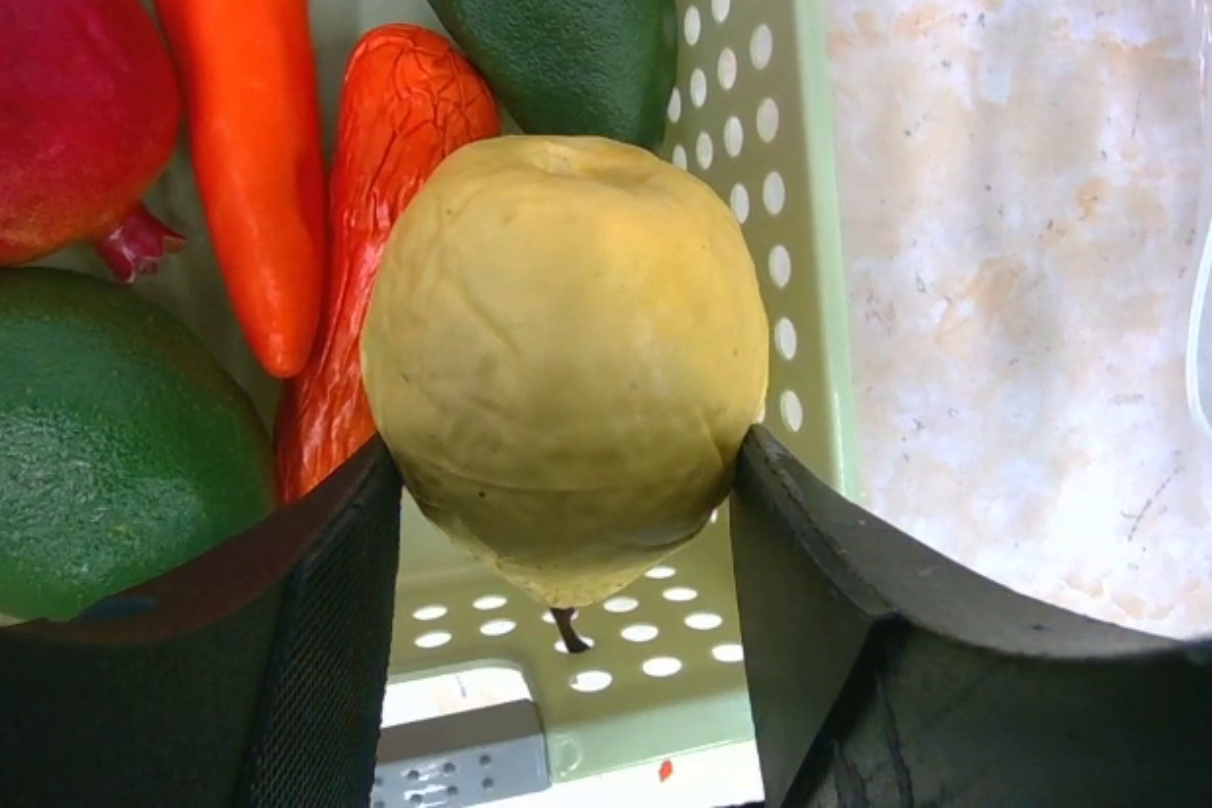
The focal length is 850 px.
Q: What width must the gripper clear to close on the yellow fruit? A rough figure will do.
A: 6cm
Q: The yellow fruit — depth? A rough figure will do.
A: 11cm
